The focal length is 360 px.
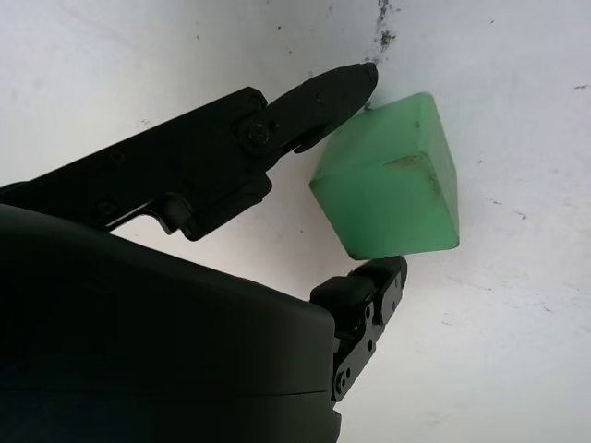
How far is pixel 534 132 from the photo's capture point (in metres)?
0.161

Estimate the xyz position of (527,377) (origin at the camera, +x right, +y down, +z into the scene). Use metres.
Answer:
(0.186, 0.129, 0.299)

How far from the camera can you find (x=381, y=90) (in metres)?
0.167

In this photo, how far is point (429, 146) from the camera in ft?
0.423

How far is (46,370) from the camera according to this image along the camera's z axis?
47mm

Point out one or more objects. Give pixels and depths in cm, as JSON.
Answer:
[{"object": "green block", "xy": [392, 181], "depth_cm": 13.4}]

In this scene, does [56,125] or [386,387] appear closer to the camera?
[56,125]

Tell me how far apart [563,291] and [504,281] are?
34 millimetres

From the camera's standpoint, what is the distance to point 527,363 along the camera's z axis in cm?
28.5

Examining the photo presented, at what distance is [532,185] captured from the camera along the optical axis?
179mm

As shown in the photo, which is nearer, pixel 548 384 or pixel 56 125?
pixel 56 125

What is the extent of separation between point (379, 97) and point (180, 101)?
0.109 m

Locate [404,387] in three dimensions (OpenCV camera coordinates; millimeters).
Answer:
(102, 166, 364)

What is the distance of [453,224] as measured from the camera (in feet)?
0.460

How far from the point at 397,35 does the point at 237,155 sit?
0.330ft

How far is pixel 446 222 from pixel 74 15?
0.206 m

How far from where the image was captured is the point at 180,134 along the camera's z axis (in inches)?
3.21

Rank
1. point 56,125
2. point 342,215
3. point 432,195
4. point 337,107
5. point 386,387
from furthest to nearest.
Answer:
point 386,387, point 56,125, point 342,215, point 432,195, point 337,107
